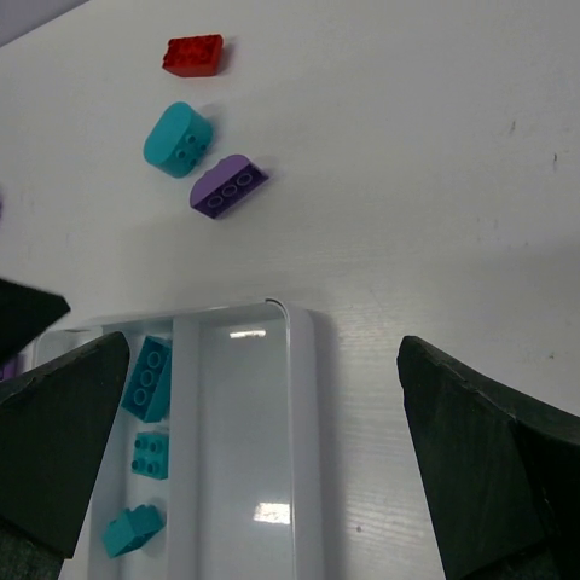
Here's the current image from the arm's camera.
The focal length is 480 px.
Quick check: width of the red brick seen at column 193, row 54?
0.037 metres
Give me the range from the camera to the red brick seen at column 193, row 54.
0.448 metres
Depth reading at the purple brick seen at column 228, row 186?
0.388 metres
